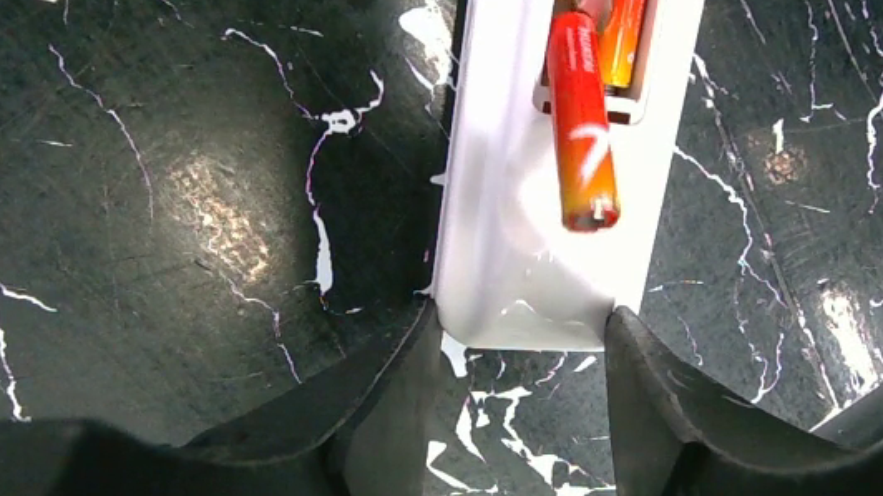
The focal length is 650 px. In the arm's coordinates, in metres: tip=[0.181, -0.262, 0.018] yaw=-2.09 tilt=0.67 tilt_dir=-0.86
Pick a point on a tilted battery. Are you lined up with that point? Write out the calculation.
Tilted battery: pixel (583, 131)
Going straight down, the gripper lands at: (518, 320)
Error right in the image ≈ 0.003 m
Error up in the image ≈ 0.045 m
Image right, in the arm's axes = (cos(yaw), sin(yaw)) = (cos(-2.09), sin(-2.09)) = (-0.496, -0.868)
Image up, in the arm's axes = (-sin(yaw), cos(yaw)) = (0.868, -0.496)
Move = error right × image right + error up × image up = 0.003 × (-0.496, -0.868) + 0.045 × (0.868, -0.496) = (0.038, -0.025) m
Target = tip + move = (0.181, -0.262) + (0.038, -0.025) = (0.219, -0.287) m
Length of the move = √(0.038² + (-0.025)²) = 0.045 m
Lined up (within 0.02 m)? 0.045 ≥ 0.02, so no
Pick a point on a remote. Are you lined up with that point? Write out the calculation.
Remote: pixel (500, 214)
Going straight down, the gripper lands at: (518, 320)
Error right in the image ≈ -0.005 m
Error up in the image ≈ 0.026 m
Image right, in the arm's axes = (cos(yaw), sin(yaw)) = (cos(-2.09), sin(-2.09)) = (-0.496, -0.868)
Image up, in the arm's axes = (-sin(yaw), cos(yaw)) = (0.868, -0.496)
Move = error right × image right + error up × image up = -0.005 × (-0.496, -0.868) + 0.026 × (0.868, -0.496) = (0.025, -0.009) m
Target = tip + move = (0.181, -0.262) + (0.025, -0.009) = (0.206, -0.271) m
Length of the move = √(0.025² + (-0.009)²) = 0.027 m
Lined up (within 0.02 m)? 0.027 ≥ 0.02, so no
